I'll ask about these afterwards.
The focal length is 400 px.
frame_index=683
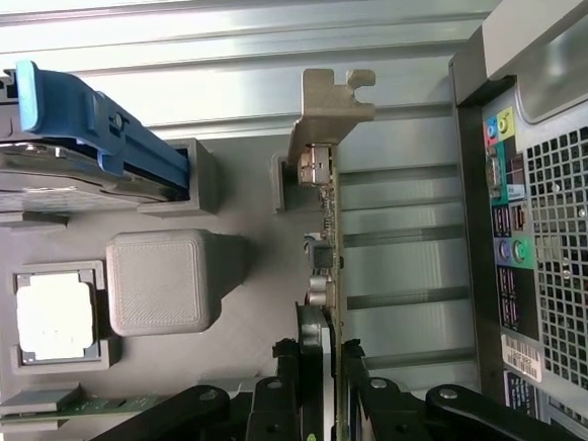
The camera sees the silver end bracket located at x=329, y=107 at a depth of 12.2 cm.
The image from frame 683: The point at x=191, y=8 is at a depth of 26.1 cm.
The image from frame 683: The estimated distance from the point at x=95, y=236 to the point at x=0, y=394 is 11.5 cm.
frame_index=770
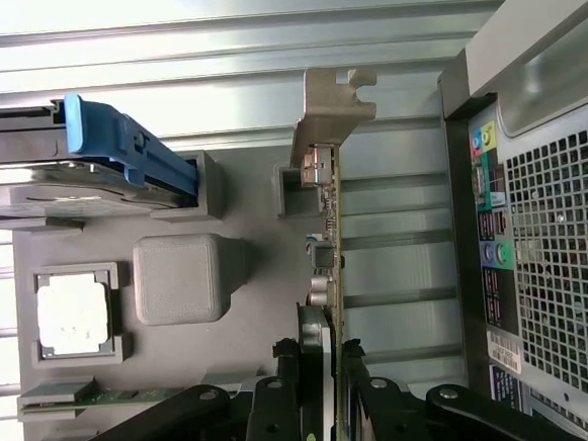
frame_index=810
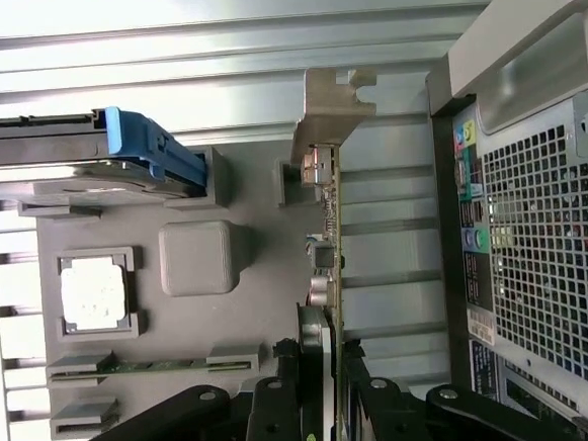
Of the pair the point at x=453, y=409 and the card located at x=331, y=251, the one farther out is the card located at x=331, y=251.
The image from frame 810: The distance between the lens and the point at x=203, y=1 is 30.3 cm.
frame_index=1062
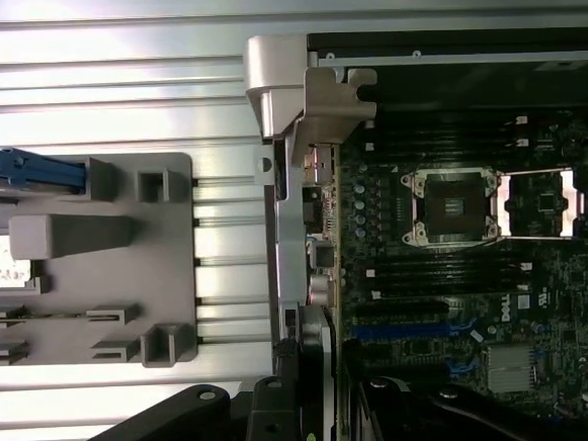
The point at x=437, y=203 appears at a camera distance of 37.6 cm.
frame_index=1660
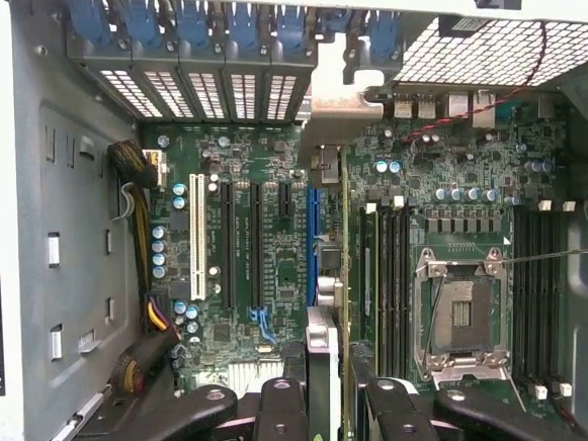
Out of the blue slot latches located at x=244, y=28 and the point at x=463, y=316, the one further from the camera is the point at x=463, y=316.
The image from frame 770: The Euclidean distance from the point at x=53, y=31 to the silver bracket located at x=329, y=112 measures 26.0 cm.
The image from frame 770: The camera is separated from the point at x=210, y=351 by 26.4 cm.
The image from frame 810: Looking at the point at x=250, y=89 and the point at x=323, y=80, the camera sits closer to the point at x=323, y=80.
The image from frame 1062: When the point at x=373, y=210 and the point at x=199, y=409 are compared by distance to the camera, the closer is the point at x=199, y=409.
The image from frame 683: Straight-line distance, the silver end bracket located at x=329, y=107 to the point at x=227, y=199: 14.0 cm.
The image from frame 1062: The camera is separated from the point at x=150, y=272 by 39.5 cm.
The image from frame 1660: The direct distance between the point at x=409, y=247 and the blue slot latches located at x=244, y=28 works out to 19.3 cm.
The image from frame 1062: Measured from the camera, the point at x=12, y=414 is 40.2 cm away.
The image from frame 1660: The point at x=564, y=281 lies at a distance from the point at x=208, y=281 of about 28.2 cm.
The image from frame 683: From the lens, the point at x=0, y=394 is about 24.7 cm away.
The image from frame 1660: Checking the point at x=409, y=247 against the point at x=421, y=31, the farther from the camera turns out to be the point at x=409, y=247.
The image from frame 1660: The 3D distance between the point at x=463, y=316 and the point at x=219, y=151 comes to 22.2 cm.
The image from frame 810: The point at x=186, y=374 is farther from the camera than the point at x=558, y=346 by 10.7 cm.
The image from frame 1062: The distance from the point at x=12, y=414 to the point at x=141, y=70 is 37.3 cm.
